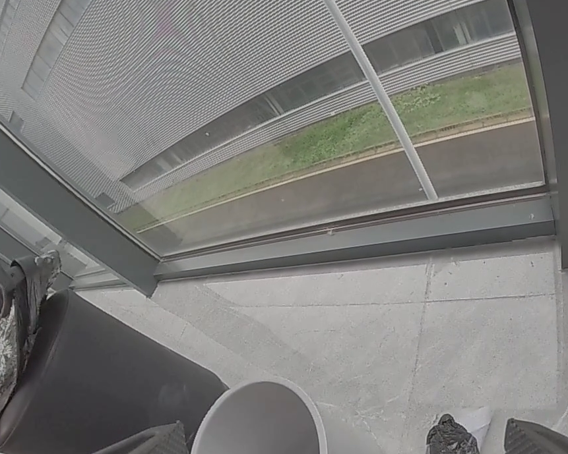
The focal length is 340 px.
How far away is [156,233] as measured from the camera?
1.261 meters

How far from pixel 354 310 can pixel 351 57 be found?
498 mm

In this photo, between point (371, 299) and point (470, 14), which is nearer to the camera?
point (470, 14)

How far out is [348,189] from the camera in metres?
0.755

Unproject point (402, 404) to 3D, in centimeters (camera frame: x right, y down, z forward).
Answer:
(19.7, 30.5, 51.6)

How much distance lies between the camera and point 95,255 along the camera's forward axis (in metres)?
1.270

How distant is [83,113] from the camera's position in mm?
854

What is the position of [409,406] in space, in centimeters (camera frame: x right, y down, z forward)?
(20.7, 30.6, 50.6)

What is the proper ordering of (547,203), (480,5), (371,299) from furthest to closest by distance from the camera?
1. (371,299)
2. (547,203)
3. (480,5)

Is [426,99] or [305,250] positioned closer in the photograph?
[426,99]

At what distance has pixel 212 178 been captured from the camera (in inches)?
35.00

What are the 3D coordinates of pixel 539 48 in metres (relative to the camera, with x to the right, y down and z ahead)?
(0.240, -0.182, 0.256)

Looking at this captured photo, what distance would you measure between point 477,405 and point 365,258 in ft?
1.383

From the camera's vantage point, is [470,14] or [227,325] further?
[227,325]

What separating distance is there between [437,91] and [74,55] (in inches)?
30.52

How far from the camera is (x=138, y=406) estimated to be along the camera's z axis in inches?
20.80

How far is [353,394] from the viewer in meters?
0.590

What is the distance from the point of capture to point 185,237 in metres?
1.211

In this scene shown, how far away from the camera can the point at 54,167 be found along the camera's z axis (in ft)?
3.737

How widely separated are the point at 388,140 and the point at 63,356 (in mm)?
658

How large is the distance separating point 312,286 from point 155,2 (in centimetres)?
69.3

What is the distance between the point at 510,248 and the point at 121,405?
0.756 meters

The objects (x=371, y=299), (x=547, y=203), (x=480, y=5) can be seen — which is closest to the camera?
(x=480, y=5)
